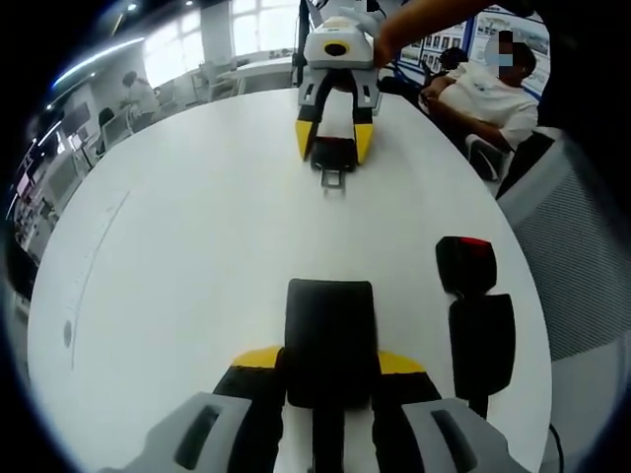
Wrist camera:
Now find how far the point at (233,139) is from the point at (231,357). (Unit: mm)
314 millimetres
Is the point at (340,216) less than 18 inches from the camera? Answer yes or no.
yes
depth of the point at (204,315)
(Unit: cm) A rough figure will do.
13 centimetres
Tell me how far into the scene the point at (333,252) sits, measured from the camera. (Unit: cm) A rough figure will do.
17 centimetres
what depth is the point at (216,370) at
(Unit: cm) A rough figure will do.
11 centimetres
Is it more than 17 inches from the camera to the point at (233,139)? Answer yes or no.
no
